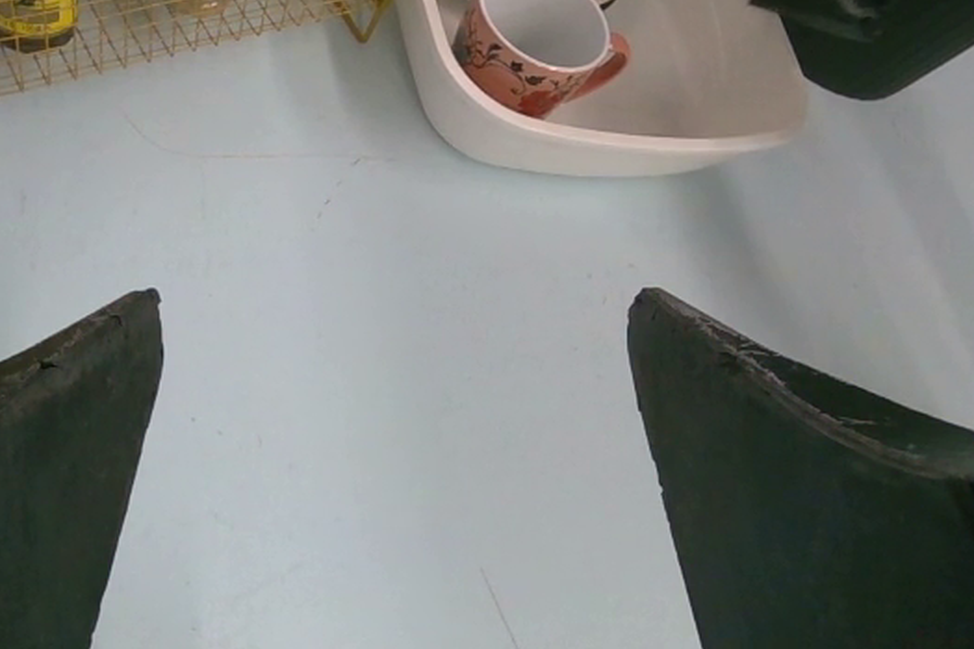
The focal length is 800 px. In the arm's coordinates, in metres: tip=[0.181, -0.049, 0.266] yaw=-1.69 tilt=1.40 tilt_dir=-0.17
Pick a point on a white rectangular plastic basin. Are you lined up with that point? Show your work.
White rectangular plastic basin: at (594, 151)
Going straight down, the gripper lands at: (229, 524)
Gap right in the image ≈ 0.181 m
Gap up in the image ≈ 0.200 m
Image right, in the arm's axes = (cos(yaw), sin(yaw)) = (cos(-1.69), sin(-1.69)) = (-0.119, -0.993)
Image up, in the arm's axes = (-sin(yaw), cos(yaw)) = (0.993, -0.119)
Move = gap right · image right + gap up · image up = 0.181 · (-0.119, -0.993) + 0.200 · (0.993, -0.119) = (0.177, -0.204) m
New position = tip + move = (0.181, -0.049) + (0.177, -0.204) = (0.358, -0.253) m
Length of the move = √(0.177² + (-0.204)²) = 0.270 m
Lined up (within 0.02 m)? 0.270 ≥ 0.02, so no
